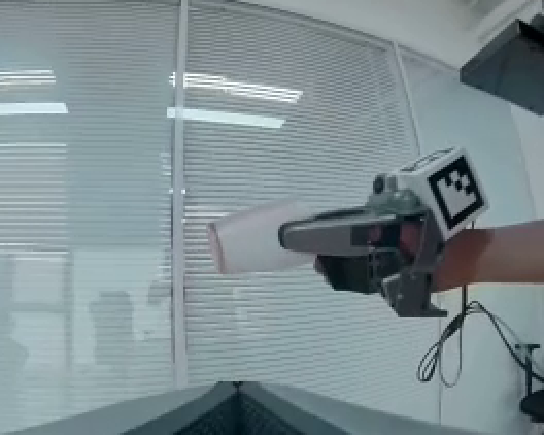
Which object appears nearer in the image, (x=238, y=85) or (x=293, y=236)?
(x=293, y=236)

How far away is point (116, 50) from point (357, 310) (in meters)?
1.357

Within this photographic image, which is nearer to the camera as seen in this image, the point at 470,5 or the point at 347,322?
the point at 347,322

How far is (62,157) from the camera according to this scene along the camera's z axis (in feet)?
2.879

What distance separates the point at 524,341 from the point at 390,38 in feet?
6.356

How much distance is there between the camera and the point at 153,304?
0.895 meters

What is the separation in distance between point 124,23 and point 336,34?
3.251 feet

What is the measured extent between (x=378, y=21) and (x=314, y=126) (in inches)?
35.42

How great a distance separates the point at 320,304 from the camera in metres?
1.110

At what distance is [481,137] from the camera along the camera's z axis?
1.720 metres

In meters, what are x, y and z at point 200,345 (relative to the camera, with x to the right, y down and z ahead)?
(-0.223, 0.408, 0.925)

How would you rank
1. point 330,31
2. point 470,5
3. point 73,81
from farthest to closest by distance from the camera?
point 470,5 → point 330,31 → point 73,81

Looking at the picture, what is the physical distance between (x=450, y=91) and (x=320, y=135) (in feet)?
3.454

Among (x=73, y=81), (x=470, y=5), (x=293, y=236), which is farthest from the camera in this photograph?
(x=470, y=5)

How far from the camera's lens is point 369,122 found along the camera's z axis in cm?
138.6

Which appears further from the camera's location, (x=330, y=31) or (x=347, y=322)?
(x=330, y=31)

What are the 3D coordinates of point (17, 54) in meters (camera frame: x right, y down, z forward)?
(-0.927, -0.627, 0.873)

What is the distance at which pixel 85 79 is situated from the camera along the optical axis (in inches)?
37.57

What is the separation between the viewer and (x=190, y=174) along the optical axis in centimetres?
102.9

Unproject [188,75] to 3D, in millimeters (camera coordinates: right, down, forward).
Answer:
(-308, -545, 1103)

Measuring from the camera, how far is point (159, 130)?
101.7 centimetres

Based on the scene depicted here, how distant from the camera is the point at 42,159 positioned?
0.850m

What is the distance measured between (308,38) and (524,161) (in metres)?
1.721
